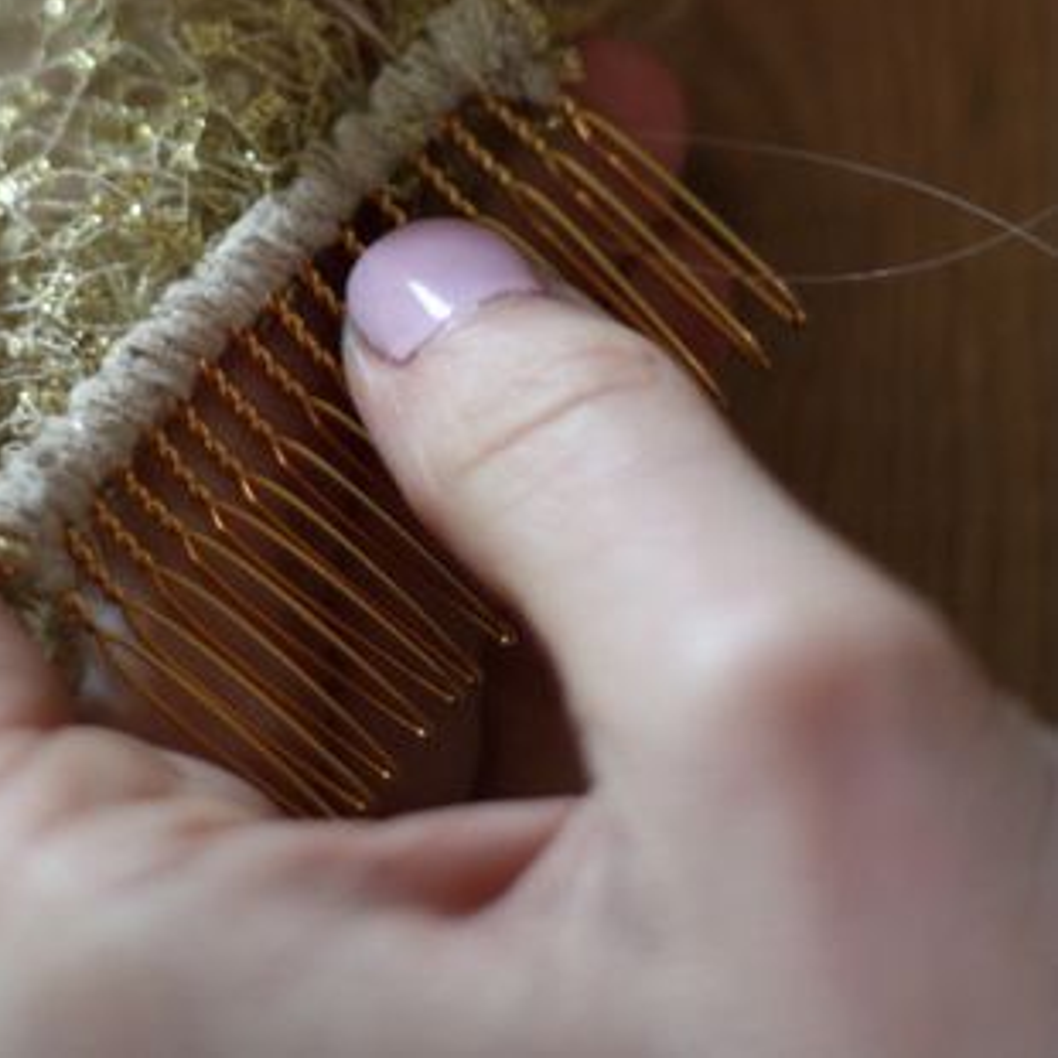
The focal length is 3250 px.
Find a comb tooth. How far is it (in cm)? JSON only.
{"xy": [349, 551], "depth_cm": 24.5}
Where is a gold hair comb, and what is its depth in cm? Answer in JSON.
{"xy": [271, 448], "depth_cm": 24.6}
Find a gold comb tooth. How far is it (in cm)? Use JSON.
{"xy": [373, 503], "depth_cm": 24.1}
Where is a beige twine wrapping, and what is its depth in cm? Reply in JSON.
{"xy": [237, 291], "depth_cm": 24.4}
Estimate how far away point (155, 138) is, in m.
0.25
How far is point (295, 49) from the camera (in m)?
0.26
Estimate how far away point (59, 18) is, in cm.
26.5
